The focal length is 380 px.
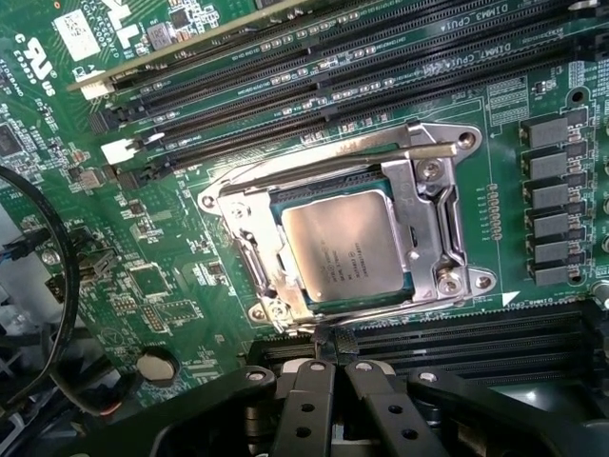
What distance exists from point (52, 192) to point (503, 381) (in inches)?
8.17

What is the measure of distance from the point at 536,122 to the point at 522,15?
30 mm

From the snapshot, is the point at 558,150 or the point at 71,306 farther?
the point at 71,306

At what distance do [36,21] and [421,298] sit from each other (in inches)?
6.55

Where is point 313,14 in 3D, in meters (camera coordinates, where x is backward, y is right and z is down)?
(-0.109, 0.003, -0.064)

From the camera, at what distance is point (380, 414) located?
81 mm

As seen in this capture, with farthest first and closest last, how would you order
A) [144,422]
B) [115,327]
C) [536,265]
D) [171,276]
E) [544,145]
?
[115,327]
[171,276]
[536,265]
[544,145]
[144,422]

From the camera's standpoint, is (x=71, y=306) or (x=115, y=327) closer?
(x=71, y=306)

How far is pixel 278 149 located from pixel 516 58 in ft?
0.25

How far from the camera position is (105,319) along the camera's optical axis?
0.619 feet

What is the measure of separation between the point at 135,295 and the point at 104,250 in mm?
26

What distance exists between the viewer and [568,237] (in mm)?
129

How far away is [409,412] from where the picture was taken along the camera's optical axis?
0.268 ft

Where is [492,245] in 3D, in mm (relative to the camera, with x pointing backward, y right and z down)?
(-136, 69, 5)

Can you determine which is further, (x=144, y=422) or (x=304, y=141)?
(x=304, y=141)

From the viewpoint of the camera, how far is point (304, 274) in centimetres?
14.5

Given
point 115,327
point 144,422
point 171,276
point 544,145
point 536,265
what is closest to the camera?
point 144,422

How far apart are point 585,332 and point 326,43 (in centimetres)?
13.8

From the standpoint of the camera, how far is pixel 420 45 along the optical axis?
109 millimetres

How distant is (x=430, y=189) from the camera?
0.12 m

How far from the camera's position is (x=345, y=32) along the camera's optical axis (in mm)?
110

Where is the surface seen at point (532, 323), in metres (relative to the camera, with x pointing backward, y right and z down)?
(-0.144, 0.089, 0.035)

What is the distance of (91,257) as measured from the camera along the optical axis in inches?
6.33
